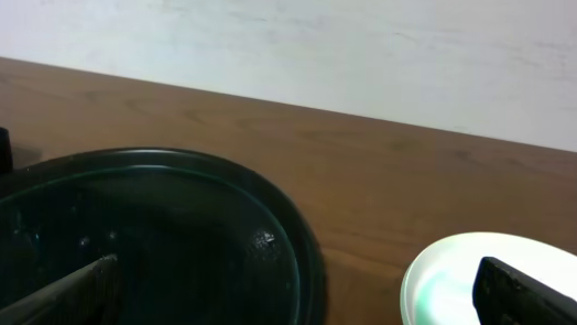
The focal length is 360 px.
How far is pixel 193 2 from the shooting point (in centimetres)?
58.3

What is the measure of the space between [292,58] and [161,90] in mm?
244

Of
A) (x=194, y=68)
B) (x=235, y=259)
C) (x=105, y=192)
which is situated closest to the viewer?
(x=235, y=259)

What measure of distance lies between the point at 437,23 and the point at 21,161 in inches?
22.21

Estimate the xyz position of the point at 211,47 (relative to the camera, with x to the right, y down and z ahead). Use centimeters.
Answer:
(-13.1, -19.6, 61.0)

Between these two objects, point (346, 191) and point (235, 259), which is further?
point (346, 191)

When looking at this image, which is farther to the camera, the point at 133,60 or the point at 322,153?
the point at 133,60

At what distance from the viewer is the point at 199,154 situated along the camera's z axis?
1.396 feet

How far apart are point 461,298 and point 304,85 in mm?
404

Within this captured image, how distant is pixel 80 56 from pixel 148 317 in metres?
0.632

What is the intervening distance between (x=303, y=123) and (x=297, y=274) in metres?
0.293

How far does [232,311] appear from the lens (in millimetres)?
270

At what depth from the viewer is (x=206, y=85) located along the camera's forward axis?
0.648 metres

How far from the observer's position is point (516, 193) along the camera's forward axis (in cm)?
42.0

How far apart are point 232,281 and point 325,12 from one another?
0.408 metres

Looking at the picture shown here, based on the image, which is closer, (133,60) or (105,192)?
(105,192)

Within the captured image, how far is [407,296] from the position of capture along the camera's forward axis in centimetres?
25.7

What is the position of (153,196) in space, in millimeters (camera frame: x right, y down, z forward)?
(-143, 36, 379)

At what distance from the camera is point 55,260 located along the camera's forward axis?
30.2cm

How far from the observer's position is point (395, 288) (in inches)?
11.75

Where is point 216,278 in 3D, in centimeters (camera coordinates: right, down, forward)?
(-6.0, 9.5, 29.6)

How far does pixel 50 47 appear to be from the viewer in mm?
721

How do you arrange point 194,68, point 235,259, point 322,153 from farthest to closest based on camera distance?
point 194,68 > point 322,153 > point 235,259
